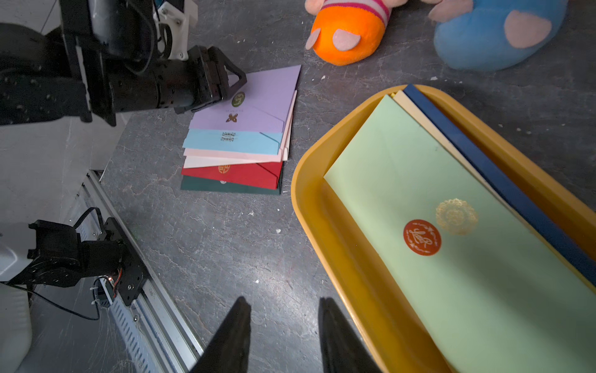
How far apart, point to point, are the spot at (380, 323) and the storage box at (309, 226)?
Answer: Around 10.6 centimetres.
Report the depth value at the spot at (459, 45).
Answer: Around 18.7 centimetres.
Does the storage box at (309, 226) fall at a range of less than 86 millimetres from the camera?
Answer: No.
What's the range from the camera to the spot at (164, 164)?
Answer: Around 44.3 centimetres.
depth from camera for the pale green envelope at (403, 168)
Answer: Around 18.5 centimetres.
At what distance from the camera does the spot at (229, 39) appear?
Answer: Around 42.8 centimetres.
